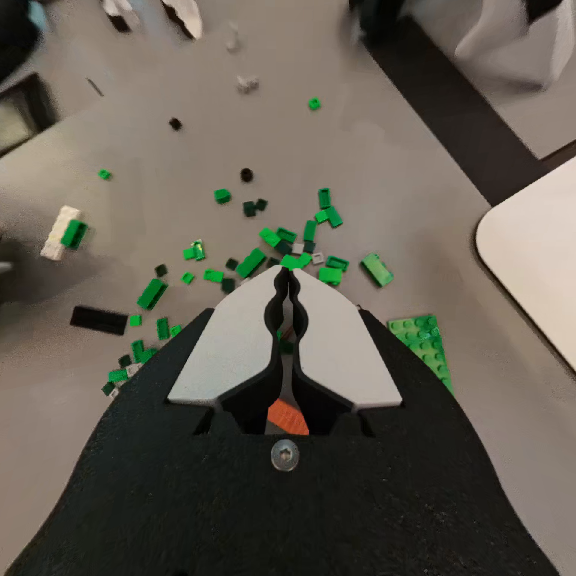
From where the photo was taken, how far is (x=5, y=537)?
0.187 meters

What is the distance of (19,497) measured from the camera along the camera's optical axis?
0.624ft

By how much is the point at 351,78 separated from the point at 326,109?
0.113ft

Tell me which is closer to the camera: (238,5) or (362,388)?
(362,388)

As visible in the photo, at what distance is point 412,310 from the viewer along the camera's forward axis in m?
0.173

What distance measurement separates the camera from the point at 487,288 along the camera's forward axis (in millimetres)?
169

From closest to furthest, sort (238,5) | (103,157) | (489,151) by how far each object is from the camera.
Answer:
1. (489,151)
2. (103,157)
3. (238,5)

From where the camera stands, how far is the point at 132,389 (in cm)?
6.5

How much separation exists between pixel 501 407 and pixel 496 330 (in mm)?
50

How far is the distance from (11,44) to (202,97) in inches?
10.72

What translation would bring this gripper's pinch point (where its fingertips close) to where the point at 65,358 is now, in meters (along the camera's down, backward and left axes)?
(0.069, -0.058, 0.185)

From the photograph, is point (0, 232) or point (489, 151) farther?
point (0, 232)

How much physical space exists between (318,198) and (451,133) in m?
0.114

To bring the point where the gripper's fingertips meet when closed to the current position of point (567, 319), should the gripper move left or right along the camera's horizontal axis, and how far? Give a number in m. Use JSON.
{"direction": "right", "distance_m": 0.180}

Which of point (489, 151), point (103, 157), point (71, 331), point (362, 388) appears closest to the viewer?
point (362, 388)

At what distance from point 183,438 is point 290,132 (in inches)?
8.95

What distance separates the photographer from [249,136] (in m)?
0.211

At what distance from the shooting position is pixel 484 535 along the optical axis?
4.0cm

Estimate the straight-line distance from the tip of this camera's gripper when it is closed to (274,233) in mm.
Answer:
63

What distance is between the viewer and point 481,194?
17.9cm

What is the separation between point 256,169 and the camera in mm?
205

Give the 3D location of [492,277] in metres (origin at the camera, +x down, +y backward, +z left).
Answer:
(-0.007, -0.170, -0.144)

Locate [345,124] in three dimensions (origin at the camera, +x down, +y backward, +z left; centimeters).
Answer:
(-13.6, -20.1, -4.8)

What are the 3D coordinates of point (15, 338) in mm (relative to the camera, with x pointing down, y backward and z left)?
(44, -210, 237)

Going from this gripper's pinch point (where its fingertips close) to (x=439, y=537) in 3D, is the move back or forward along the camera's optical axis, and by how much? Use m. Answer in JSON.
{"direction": "back", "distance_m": 0.104}

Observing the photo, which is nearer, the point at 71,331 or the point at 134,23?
the point at 71,331

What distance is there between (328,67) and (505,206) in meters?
0.185
